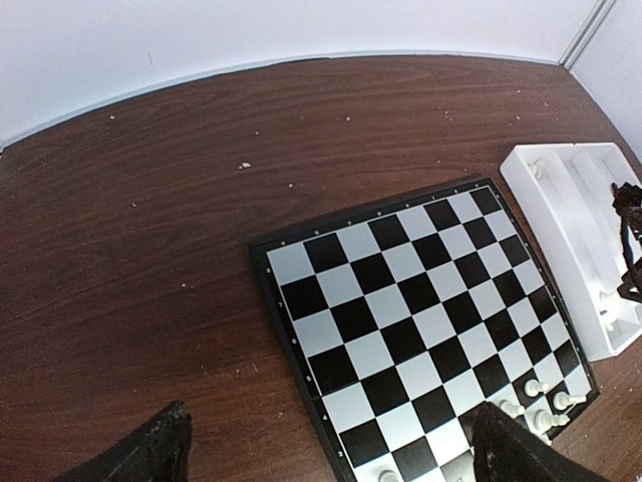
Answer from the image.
**Does the spot at [135, 54] fall at a range of less than 80 centimetres from the camera? True or false?**
true

**what depth is the spot at [237, 233] at**
31.0 centimetres

**Looking at this photo, would you say the spot at [574, 329] is nearer to the camera than the spot at [301, 101]? True or false?**
true

**How far away does the spot at [214, 426] sit from the point where this was shot?**
23.7 centimetres

**camera to the spot at [273, 416] longer than camera to the spot at [479, 190]? True or false?**
false

